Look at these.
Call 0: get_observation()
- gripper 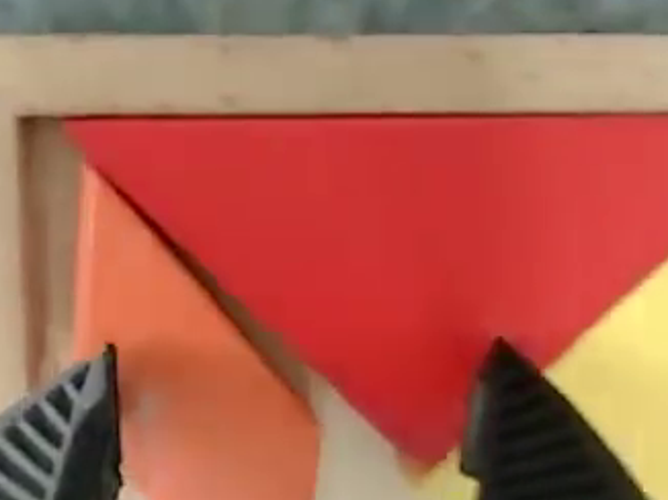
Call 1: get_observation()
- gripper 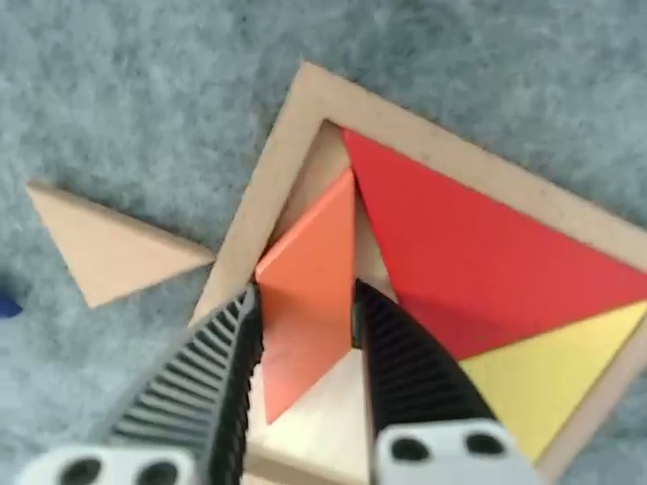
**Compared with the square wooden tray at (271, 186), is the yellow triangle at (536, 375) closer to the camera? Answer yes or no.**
no

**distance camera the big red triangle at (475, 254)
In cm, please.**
12.5

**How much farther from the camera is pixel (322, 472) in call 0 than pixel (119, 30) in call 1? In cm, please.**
2.8

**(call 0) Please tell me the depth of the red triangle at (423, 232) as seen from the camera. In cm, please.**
12.6

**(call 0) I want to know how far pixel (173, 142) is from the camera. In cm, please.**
11.7

